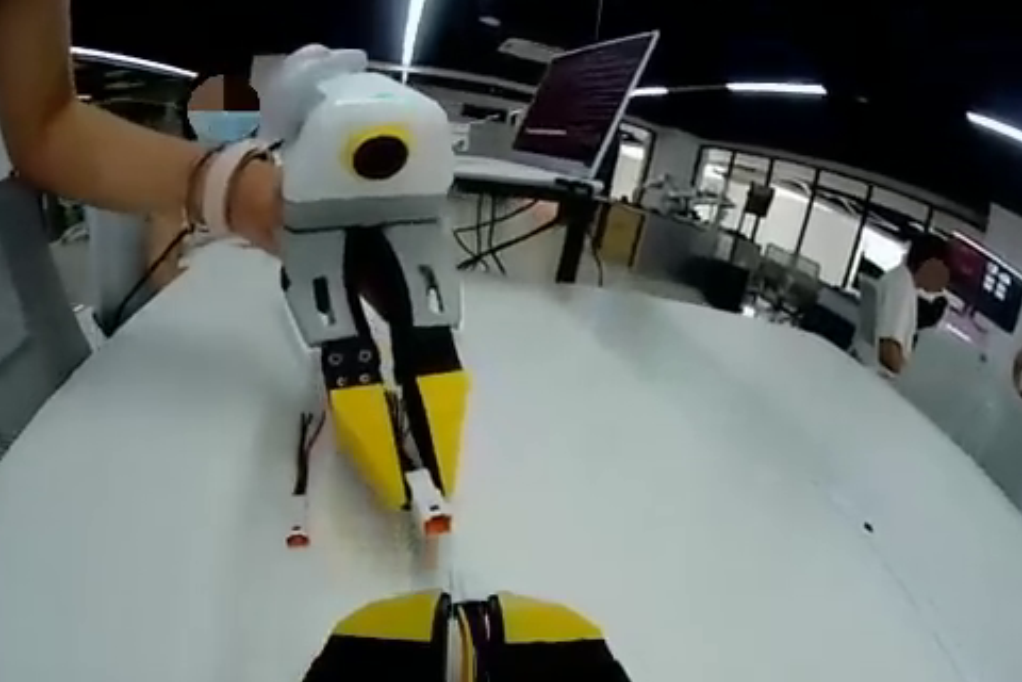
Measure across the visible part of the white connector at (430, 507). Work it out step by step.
Actual span ≈ 2.5 cm
Endpoints: (420, 470), (438, 533)
Span in pixels = √((438 - 420)² + (533 - 470)²) = 66 px
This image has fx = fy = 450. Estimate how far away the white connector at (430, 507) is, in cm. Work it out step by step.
Distance from the camera = focal length · actual span / span in pixels = 450 · 2.5 / 66 = 17.0 cm
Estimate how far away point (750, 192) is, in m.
3.75
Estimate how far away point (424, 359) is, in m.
0.18
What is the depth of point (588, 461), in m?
0.26
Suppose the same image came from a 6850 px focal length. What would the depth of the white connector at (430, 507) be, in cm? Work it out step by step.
Distance from the camera = focal length · actual span / span in pixels = 6850 · 2.5 / 66 = 259.5 cm
